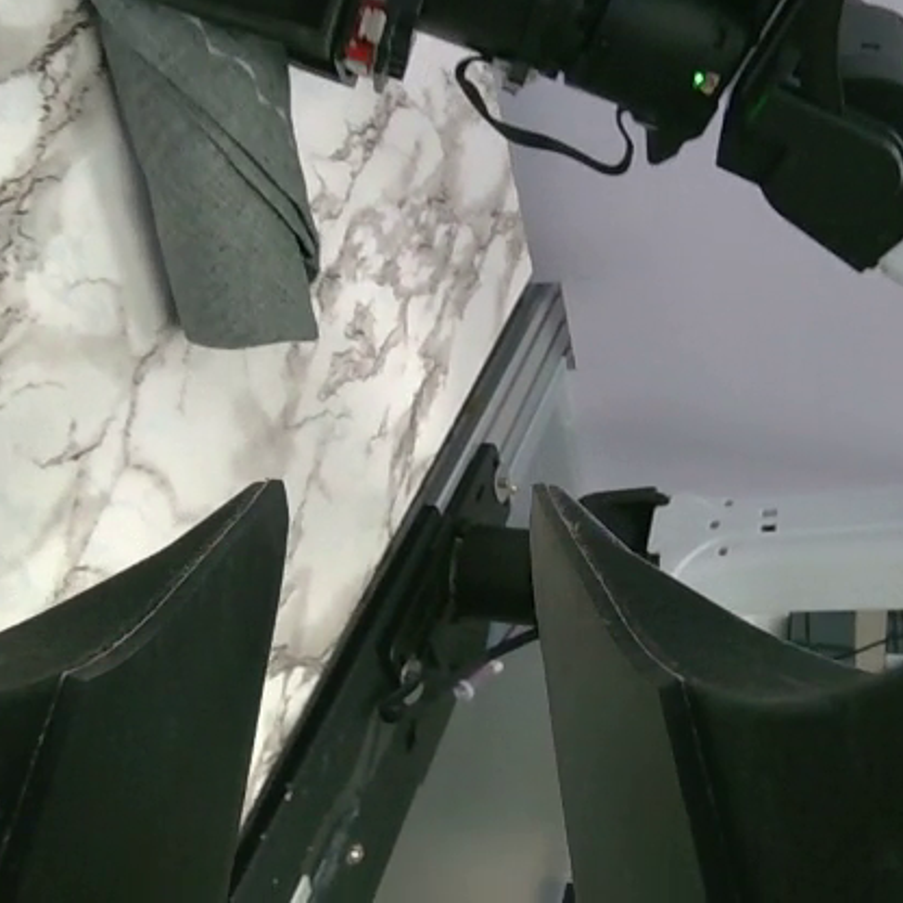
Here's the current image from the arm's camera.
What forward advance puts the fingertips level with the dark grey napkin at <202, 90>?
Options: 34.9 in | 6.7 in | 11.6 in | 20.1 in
6.7 in
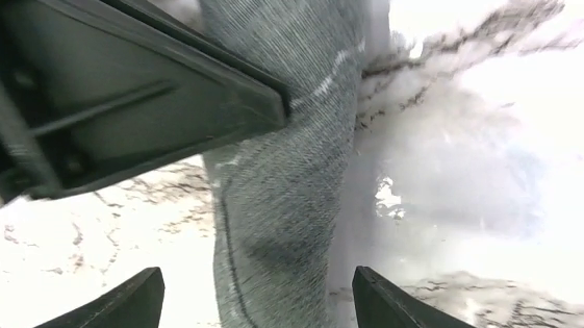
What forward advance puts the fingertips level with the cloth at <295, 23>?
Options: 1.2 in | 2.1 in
2.1 in
